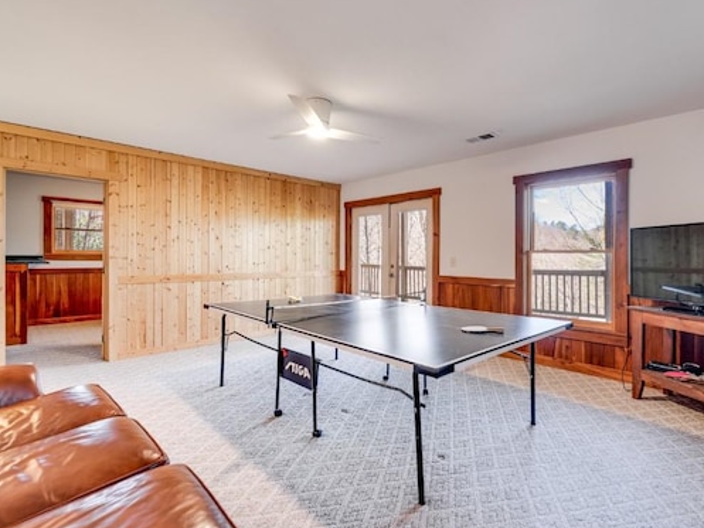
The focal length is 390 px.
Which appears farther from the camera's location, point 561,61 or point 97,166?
point 97,166

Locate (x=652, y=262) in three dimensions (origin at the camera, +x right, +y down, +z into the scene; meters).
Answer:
(2.59, -0.01, 3.11)

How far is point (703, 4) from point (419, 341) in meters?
2.23

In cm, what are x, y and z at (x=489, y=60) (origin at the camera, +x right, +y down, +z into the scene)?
(89, -131, 241)

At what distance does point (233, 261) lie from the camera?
557 cm

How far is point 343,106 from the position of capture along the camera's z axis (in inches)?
128

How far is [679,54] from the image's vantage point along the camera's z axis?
2227 mm

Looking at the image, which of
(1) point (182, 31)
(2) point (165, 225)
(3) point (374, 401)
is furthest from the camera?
(2) point (165, 225)

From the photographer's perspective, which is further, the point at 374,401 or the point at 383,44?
the point at 374,401

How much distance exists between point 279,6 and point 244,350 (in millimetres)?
3950

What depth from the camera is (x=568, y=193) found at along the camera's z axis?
13.2 ft

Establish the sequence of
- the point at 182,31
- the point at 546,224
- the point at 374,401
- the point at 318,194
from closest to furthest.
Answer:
the point at 182,31 → the point at 374,401 → the point at 546,224 → the point at 318,194

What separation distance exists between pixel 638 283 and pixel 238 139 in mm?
4177

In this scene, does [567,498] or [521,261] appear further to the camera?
[521,261]

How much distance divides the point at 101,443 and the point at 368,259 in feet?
16.6

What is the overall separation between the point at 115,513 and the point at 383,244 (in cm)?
522

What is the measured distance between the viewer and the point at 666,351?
3220 millimetres

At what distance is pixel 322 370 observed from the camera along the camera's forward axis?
13.4 ft

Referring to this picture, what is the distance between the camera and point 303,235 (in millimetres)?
6318

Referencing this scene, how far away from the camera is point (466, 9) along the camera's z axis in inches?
76.1

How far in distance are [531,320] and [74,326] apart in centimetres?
734

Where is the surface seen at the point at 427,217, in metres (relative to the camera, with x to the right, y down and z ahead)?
(1.09, -0.67, 5.45)

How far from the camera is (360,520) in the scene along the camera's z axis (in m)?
1.80
